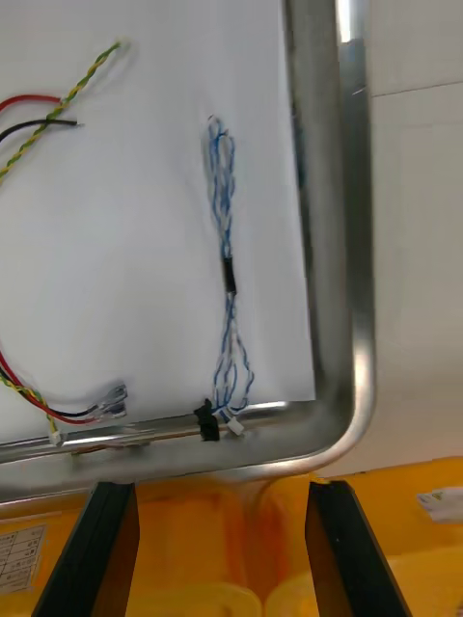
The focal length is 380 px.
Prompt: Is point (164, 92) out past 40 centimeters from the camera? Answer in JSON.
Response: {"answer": false}

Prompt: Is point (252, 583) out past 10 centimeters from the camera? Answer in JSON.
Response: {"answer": true}

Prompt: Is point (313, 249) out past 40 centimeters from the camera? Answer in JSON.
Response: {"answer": false}

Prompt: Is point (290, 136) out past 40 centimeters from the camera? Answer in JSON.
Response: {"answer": false}

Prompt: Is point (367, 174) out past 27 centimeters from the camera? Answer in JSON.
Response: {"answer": false}

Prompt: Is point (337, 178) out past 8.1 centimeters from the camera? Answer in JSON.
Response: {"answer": true}

